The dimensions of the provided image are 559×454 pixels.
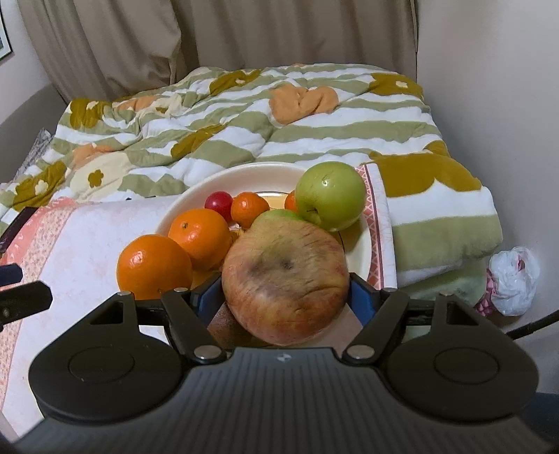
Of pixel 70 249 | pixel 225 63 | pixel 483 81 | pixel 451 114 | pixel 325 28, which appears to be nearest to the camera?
pixel 70 249

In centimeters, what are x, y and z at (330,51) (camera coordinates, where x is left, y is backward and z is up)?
(-23.9, -110.1, 81.1)

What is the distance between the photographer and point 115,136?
0.848m

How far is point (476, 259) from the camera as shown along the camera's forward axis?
0.340 meters

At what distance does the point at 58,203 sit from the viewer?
0.418m

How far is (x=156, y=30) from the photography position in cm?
91.2

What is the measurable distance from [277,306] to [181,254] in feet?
0.339

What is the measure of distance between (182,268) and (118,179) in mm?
705

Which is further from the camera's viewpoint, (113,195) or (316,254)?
(113,195)

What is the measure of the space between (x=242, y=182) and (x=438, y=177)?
0.310 m

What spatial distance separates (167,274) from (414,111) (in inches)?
29.20

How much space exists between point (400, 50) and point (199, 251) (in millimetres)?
1279

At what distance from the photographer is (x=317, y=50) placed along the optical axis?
1.101 meters

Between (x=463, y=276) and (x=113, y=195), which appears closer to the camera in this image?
(x=463, y=276)

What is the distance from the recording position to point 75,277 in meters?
0.253

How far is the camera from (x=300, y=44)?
1.076m

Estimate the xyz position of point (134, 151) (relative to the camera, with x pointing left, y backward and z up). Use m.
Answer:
(0.477, -0.727, 0.203)

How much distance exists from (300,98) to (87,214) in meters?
0.670

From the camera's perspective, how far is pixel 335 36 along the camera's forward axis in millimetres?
1036

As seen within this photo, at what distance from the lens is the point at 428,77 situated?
0.859 meters

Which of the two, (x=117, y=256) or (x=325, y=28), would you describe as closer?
(x=117, y=256)

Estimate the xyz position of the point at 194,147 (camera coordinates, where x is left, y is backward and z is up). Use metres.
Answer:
(0.249, -0.692, 0.190)

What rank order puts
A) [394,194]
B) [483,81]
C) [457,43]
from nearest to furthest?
[394,194]
[483,81]
[457,43]
